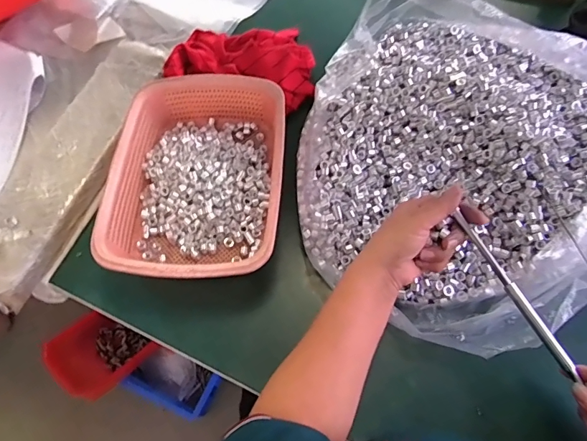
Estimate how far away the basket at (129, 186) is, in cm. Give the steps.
Opposite edges: (187, 75), (187, 278)
Actual size parallel to the image plane ≈ 27.5 cm
Size in the image = 278 - 75 = 203 px
Focal length ≈ 410 px
Distance = focal length · actual size / size in the image = 410 · 27.5 / 203 = 55.5 cm
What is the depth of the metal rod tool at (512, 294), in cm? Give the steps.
Opposite edges: (454, 211), (581, 382)
Actual size parallel to the image plane ≈ 21.8 cm
Size in the image = √((581 - 454)² + (382 - 211)²) = 213 px
Distance = focal length · actual size / size in the image = 410 · 21.8 / 213 = 42.0 cm
